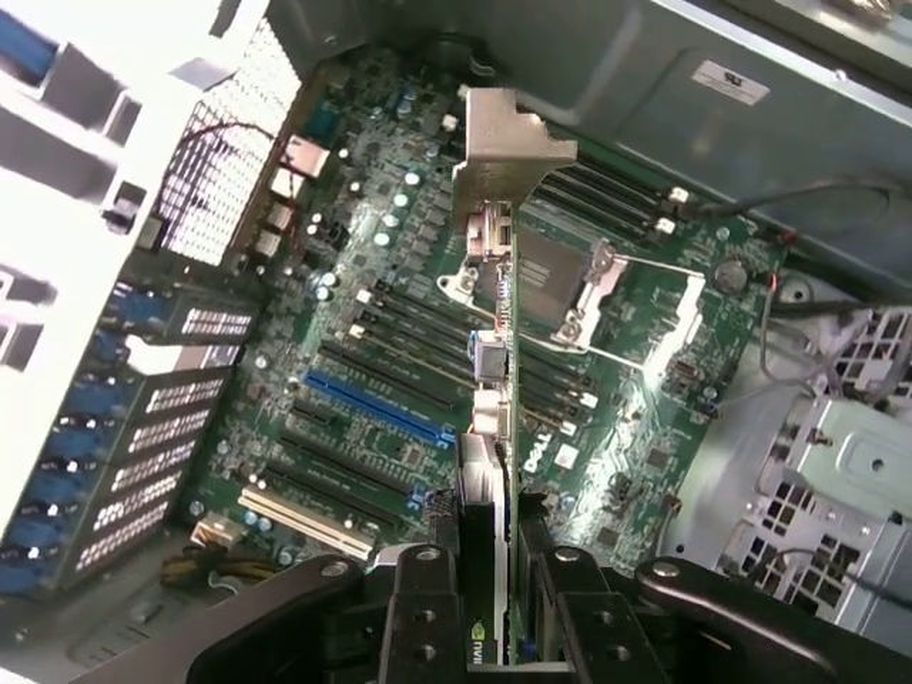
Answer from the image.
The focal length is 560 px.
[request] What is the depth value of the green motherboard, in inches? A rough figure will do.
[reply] 14 inches.
